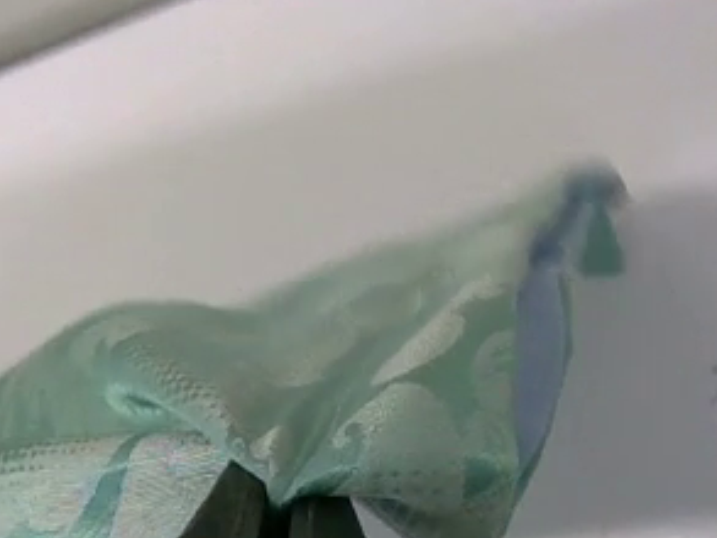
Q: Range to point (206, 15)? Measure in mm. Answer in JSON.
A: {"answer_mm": 594}
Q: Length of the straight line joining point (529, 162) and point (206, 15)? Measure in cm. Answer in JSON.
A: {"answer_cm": 23.5}
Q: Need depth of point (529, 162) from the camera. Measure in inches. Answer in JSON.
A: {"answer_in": 18.7}
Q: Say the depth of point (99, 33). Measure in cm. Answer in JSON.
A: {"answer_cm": 64.4}
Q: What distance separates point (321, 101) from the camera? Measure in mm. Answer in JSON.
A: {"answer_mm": 543}
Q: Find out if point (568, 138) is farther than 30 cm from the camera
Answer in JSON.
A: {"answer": true}
